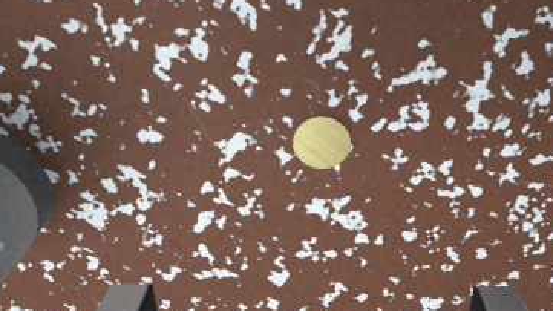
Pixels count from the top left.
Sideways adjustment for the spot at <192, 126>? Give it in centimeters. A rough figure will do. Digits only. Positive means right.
-5
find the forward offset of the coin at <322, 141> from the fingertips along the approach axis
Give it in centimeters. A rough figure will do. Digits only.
9
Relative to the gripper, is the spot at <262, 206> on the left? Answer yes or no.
yes
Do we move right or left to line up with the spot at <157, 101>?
left
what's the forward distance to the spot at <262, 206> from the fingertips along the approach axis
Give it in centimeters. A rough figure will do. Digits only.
9
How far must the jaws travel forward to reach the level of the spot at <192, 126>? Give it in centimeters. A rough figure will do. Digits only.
9
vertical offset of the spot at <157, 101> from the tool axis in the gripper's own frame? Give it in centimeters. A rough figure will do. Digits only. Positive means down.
-2
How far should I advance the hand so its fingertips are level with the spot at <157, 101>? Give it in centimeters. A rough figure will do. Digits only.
9
